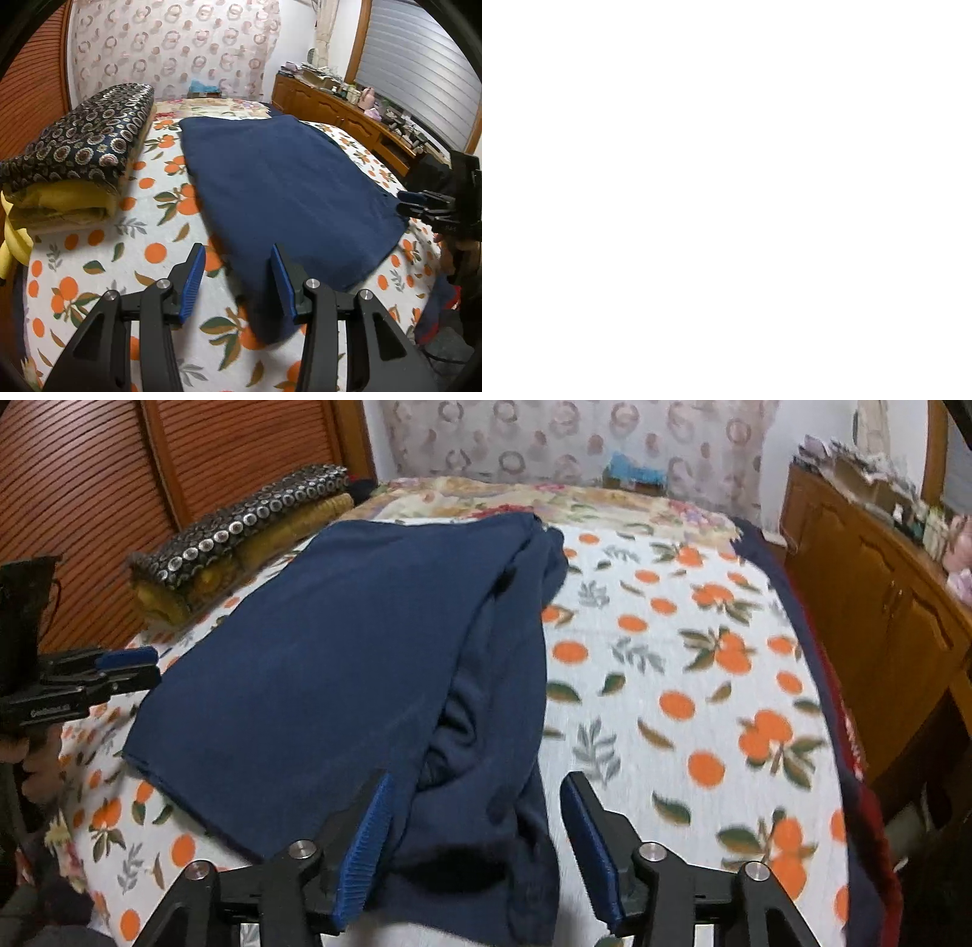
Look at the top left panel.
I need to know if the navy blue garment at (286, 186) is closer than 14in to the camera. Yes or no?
Yes
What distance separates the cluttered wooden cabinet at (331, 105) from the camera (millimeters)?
1335mm
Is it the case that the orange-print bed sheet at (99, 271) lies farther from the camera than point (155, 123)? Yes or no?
No
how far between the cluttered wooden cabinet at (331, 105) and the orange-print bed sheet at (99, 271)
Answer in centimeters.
177.6cm
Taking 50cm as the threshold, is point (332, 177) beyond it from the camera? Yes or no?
No
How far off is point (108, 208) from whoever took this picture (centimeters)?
13.8cm
